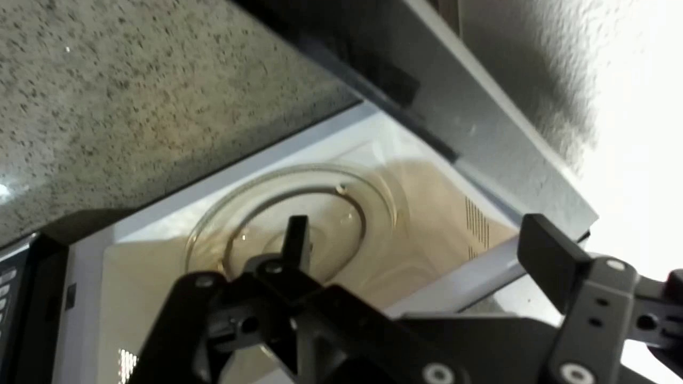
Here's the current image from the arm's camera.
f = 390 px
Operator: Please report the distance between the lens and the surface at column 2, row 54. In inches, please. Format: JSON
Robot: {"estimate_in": 11.8}
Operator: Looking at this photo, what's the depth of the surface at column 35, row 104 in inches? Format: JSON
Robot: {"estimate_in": 12.9}
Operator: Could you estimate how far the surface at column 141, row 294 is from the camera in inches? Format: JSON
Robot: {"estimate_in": 15.6}
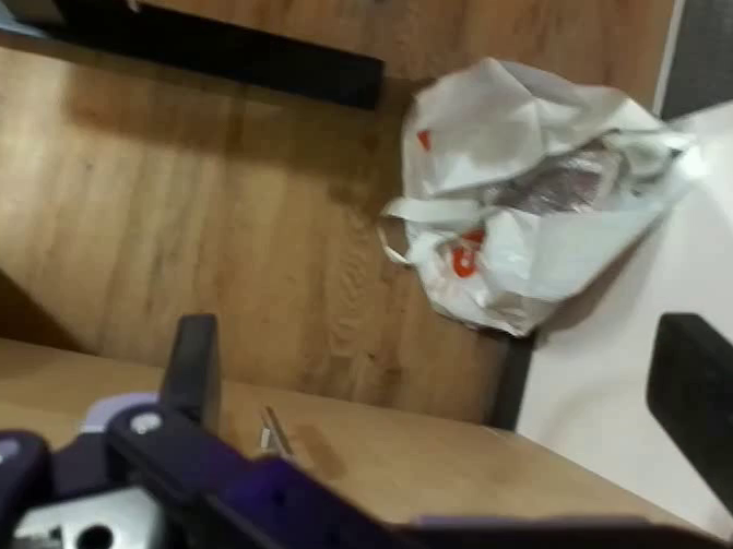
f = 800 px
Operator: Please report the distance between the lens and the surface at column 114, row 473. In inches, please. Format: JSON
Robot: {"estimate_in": 4.3}
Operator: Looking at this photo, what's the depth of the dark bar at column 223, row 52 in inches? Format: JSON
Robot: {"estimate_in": 47.8}
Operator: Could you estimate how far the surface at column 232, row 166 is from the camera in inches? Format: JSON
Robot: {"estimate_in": 49.6}
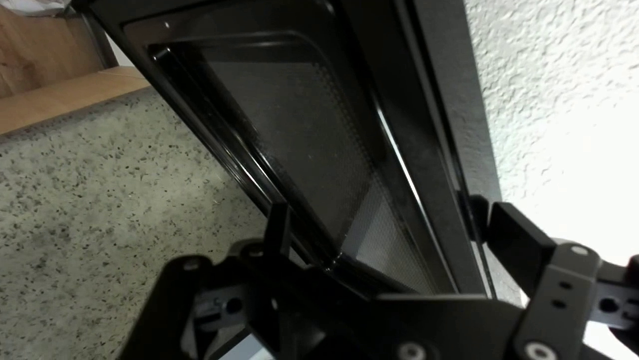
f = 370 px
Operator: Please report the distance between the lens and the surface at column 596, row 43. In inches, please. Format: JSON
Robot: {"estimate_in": 7.8}
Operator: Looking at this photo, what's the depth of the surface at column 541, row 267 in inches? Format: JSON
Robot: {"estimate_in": 4.9}
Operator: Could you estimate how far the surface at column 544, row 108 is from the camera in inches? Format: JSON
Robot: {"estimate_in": 9.1}
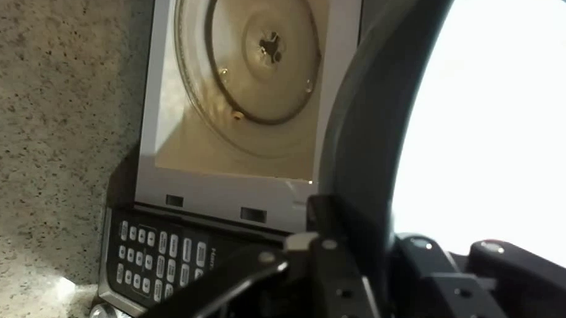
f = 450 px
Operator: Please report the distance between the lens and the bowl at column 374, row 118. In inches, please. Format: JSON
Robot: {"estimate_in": 5.4}
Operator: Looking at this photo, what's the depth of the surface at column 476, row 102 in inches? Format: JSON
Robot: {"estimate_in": 8.3}
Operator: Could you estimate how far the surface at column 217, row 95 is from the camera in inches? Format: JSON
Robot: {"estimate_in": 19.3}
